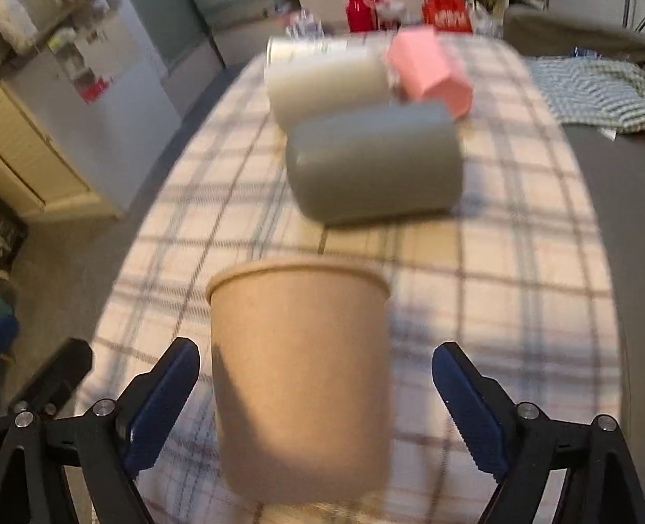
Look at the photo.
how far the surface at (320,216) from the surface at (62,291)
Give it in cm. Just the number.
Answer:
139.2
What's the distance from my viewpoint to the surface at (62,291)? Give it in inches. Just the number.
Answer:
40.4
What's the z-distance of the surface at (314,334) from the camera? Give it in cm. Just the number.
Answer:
10.8
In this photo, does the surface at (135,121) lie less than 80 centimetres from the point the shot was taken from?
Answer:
No.
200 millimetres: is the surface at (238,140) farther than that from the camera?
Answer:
Yes.
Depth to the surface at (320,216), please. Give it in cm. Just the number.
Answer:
20.4
